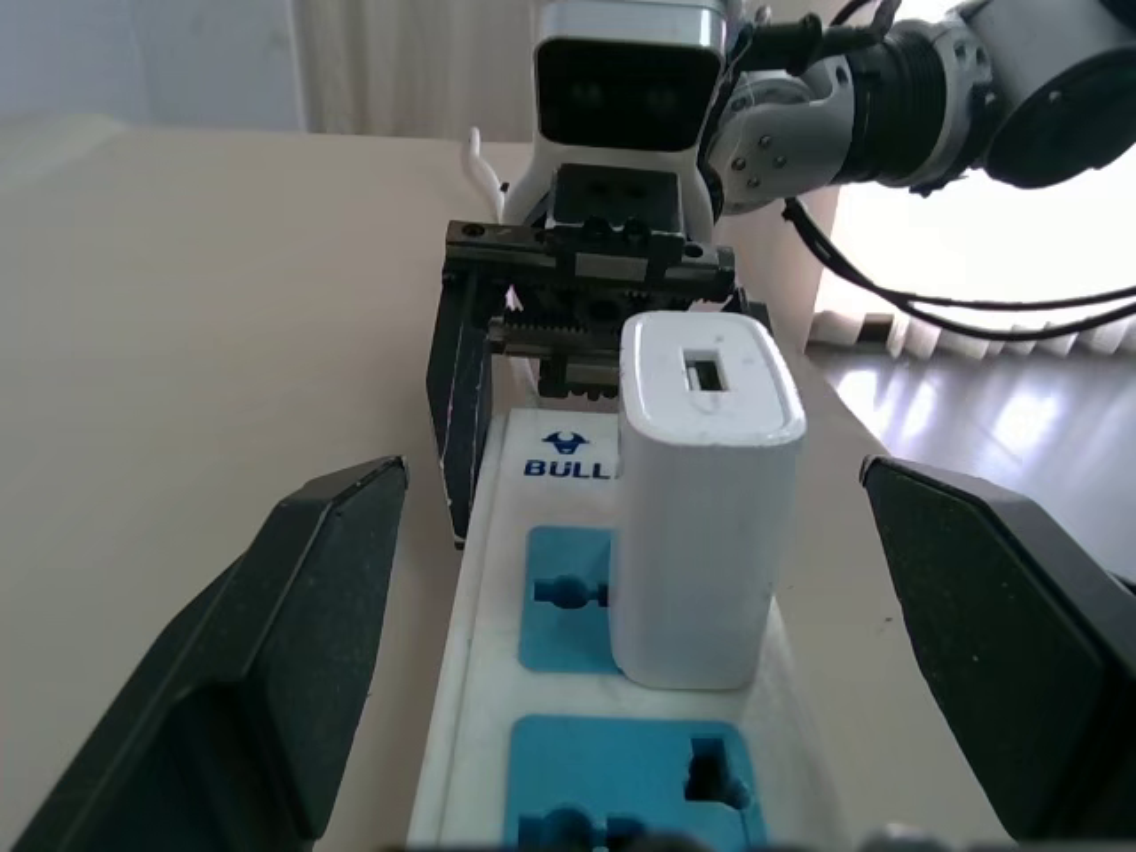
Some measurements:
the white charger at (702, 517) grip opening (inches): 0.9
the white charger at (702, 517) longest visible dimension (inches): 2.4
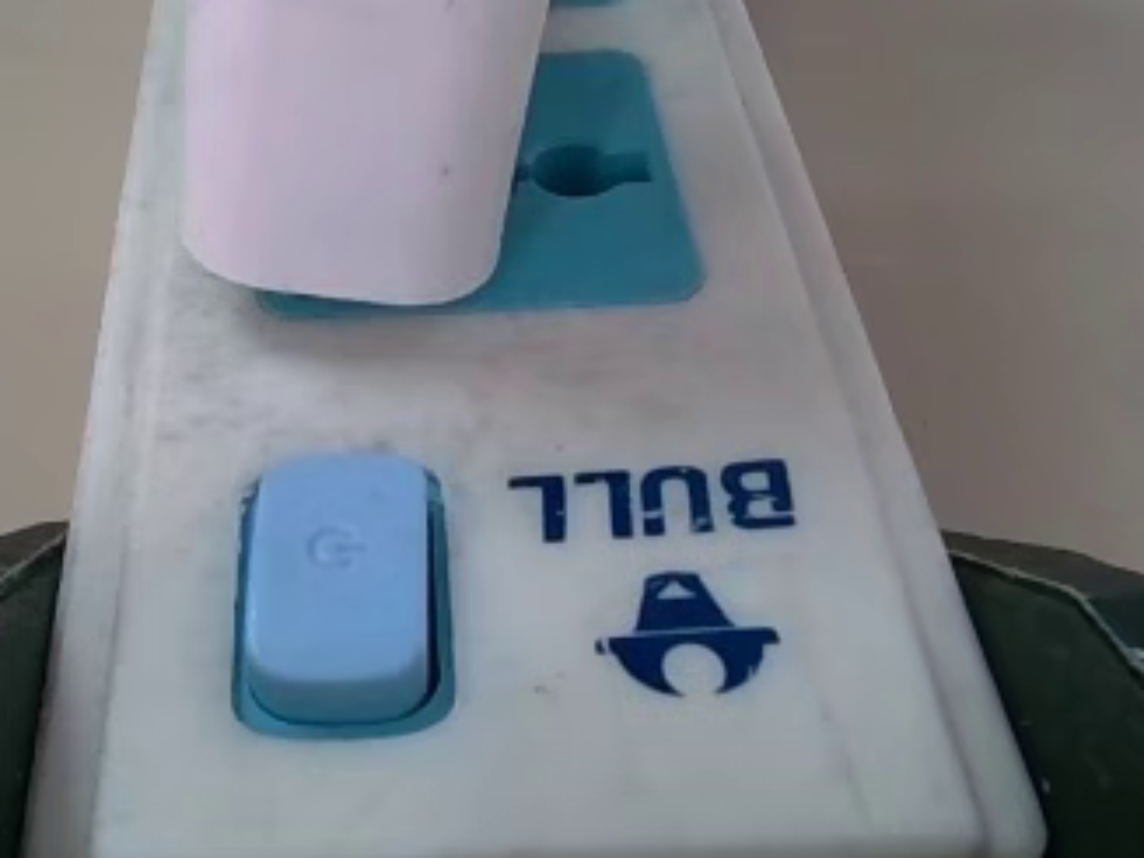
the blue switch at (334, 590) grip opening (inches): 0.5
